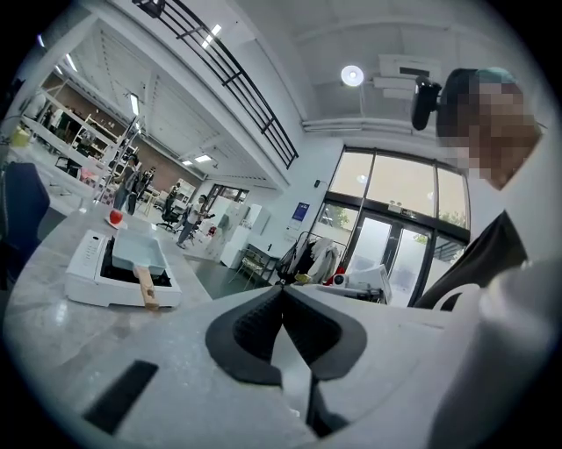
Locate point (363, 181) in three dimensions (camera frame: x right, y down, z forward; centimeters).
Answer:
(180.0, -90.9, 260.0)

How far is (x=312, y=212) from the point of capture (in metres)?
2.807

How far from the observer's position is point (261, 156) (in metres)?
2.440

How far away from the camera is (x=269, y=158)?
100.94 inches

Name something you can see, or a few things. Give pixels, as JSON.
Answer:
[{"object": "pan", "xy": [135, 253]}]

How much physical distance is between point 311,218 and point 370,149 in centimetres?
240.0

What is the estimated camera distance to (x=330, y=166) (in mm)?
2955

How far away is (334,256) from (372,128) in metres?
3.081

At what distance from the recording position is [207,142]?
258.8cm

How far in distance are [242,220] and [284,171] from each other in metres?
1.536

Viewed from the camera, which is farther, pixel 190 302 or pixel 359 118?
pixel 359 118

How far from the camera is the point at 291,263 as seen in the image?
96.04 inches

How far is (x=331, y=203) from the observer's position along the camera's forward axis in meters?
2.800

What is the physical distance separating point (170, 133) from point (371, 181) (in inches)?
213.06

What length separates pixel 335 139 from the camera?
3.118 meters

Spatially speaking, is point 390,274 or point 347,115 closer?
point 390,274

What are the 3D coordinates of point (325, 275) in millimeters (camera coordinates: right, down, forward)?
(721, 877, 2046)

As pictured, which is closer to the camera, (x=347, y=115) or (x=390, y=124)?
(x=390, y=124)
